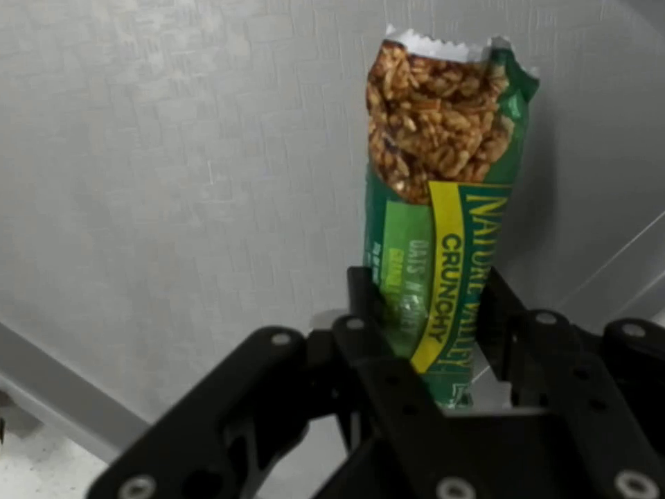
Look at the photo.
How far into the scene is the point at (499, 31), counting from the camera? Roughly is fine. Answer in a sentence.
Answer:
In this image, the depth of the point at (499, 31) is roughly 7 inches.
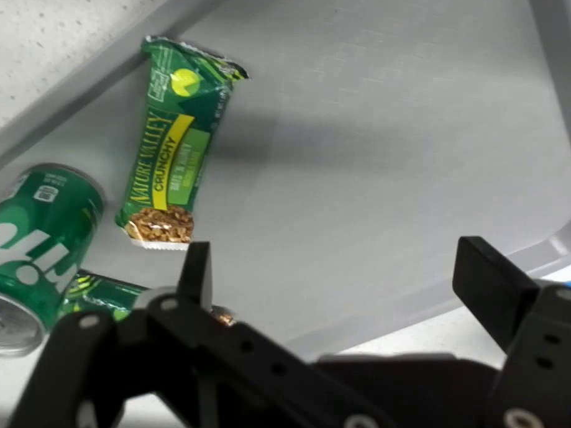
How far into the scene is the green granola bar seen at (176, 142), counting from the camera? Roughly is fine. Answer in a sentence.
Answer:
In this image, the depth of the green granola bar seen at (176, 142) is roughly 10 inches.
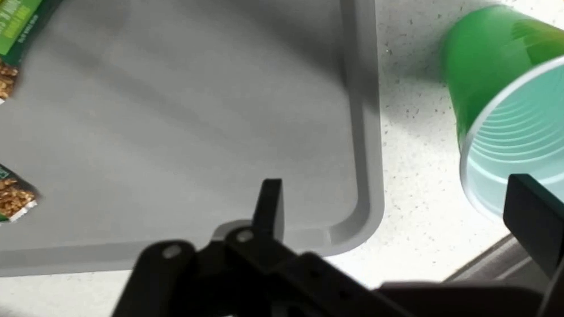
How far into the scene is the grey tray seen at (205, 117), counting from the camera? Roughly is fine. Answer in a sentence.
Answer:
In this image, the depth of the grey tray seen at (205, 117) is roughly 12 inches.
